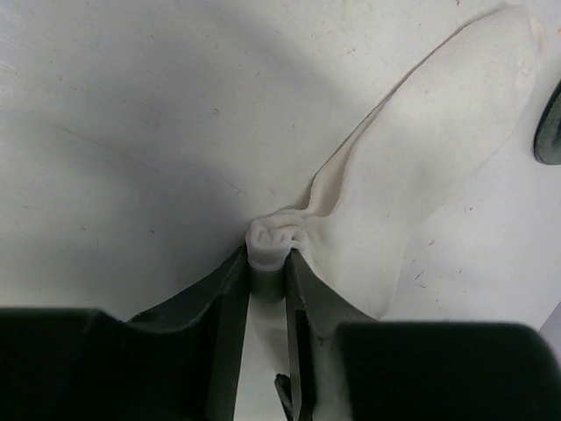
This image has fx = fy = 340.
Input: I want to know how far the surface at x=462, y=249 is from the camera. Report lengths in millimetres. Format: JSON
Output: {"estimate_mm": 270}
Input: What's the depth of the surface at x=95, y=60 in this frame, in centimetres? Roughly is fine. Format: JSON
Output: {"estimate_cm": 9}
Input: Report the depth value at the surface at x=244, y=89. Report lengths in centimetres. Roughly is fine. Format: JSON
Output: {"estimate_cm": 12}
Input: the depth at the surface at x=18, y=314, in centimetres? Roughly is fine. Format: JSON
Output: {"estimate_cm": 3}
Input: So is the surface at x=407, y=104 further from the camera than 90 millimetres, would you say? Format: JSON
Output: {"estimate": true}
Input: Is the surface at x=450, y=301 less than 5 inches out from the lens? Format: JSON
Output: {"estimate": false}
